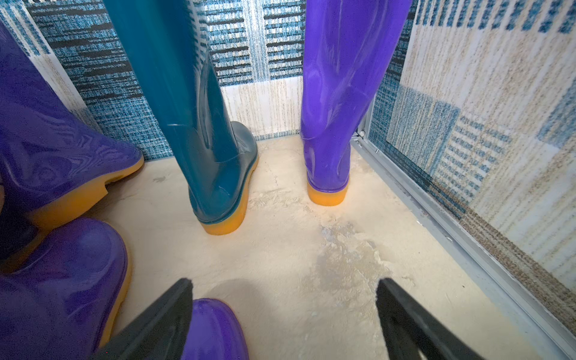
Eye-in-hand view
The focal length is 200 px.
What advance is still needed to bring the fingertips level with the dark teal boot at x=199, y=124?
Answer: About 12.2cm along the axis.
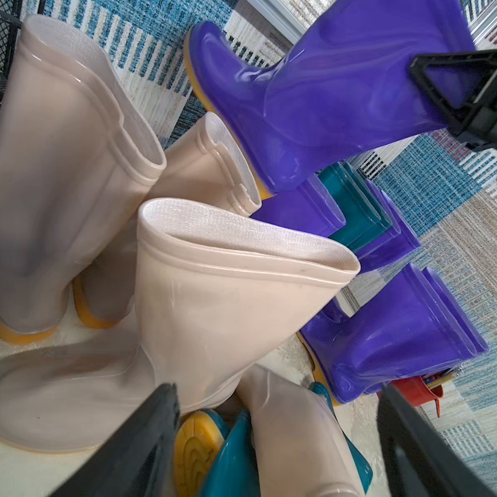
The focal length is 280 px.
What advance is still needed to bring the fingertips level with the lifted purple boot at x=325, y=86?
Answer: About 28.5cm along the axis.
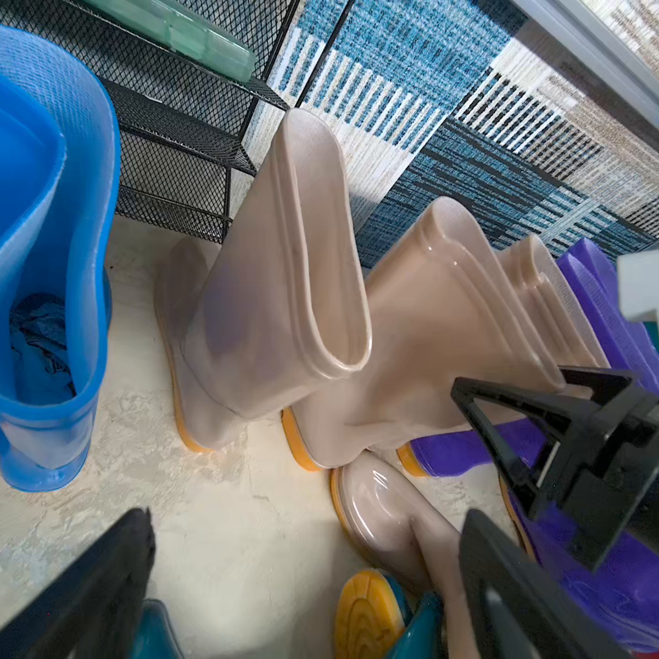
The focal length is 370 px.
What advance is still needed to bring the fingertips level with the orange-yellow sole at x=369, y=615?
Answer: About 11.2cm along the axis.
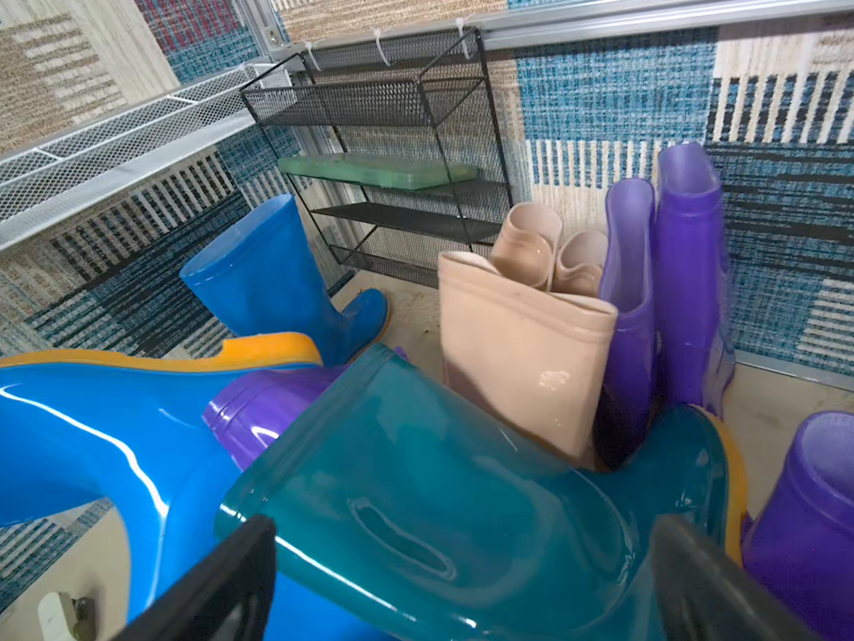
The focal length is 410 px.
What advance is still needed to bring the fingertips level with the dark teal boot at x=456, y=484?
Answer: About 10.9cm along the axis.
